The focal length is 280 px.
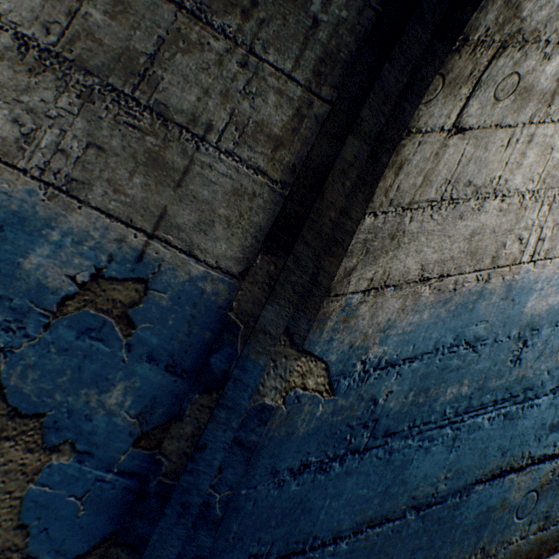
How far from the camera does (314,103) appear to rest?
37.3 inches

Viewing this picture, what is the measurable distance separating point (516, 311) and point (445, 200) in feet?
1.74

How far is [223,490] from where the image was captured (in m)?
0.83

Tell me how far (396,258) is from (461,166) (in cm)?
46

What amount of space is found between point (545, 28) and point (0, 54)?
5.86ft

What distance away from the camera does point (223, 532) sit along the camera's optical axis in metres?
0.87

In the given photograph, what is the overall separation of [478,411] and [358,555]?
2.17 feet

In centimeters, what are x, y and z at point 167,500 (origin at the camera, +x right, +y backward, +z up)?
(-32, -80, -63)

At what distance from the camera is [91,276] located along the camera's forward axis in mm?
813

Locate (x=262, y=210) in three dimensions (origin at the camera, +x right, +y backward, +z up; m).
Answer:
(-0.06, -0.92, 0.23)

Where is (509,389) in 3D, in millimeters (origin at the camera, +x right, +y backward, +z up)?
(900, -1093, -429)

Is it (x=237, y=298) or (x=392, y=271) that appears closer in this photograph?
(x=237, y=298)

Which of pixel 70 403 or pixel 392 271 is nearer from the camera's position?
pixel 70 403

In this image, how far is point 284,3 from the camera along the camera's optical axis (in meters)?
0.89

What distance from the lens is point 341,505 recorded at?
3.11 feet

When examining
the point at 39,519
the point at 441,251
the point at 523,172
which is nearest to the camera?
the point at 39,519

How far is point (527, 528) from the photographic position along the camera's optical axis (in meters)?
1.09

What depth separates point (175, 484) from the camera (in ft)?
2.65

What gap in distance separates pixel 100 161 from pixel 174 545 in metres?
1.12

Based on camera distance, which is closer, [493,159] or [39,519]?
[39,519]

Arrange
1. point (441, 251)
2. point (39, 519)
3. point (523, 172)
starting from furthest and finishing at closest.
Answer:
point (523, 172), point (441, 251), point (39, 519)

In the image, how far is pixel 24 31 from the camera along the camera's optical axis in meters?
0.80

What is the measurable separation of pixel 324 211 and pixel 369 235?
209 mm
